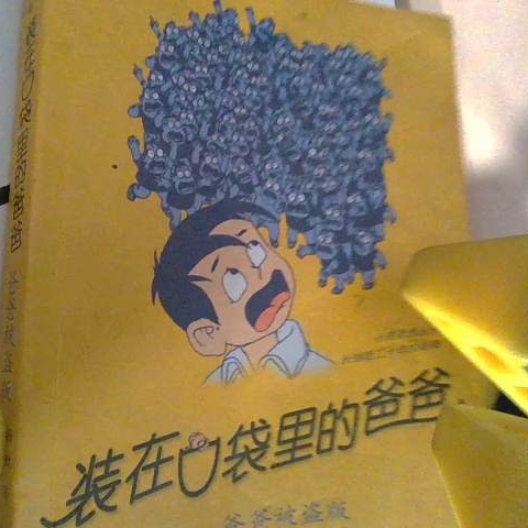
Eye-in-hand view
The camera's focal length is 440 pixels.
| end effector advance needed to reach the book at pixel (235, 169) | 0.060 m. |
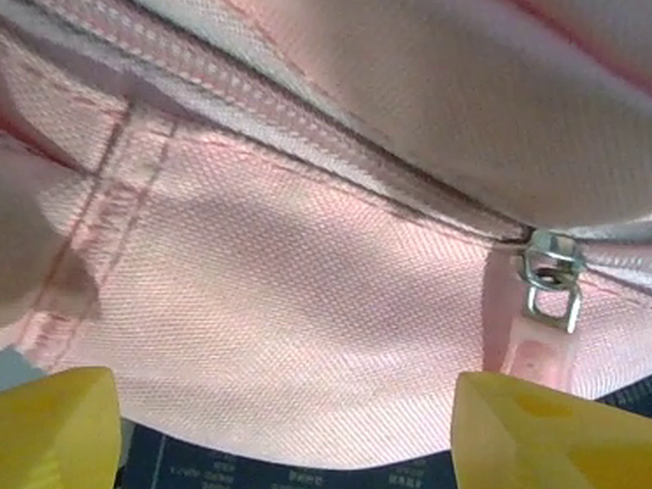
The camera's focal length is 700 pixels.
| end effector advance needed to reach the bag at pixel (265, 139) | 0.025 m. |
